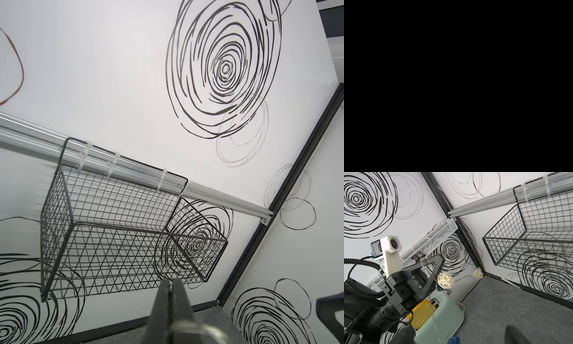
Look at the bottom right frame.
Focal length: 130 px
the cream ball located at (446, 280) L/R of the gripper ... left
forward TCP travel left to the cream ball located at (446, 280) ... 136mm
